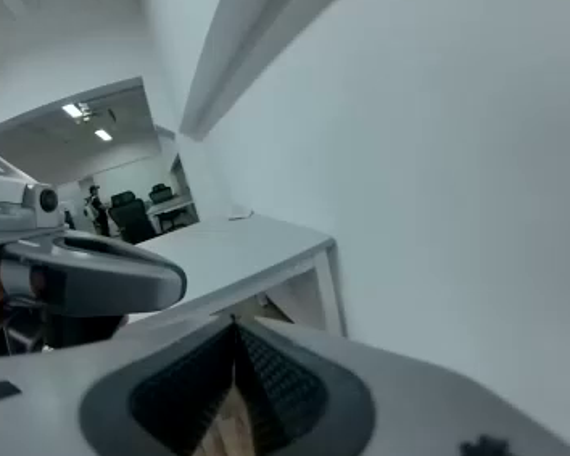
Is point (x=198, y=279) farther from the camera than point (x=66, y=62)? no
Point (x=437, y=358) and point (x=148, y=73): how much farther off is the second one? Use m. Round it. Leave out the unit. 1.2
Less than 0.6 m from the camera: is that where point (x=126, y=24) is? no
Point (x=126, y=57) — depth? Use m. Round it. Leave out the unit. 1.6
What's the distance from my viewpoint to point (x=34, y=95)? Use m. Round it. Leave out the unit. 1.3
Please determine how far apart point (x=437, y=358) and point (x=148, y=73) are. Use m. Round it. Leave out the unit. 2.6
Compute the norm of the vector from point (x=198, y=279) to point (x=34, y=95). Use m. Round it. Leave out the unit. 2.5
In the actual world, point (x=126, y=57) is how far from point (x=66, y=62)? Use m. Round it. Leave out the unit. 0.6
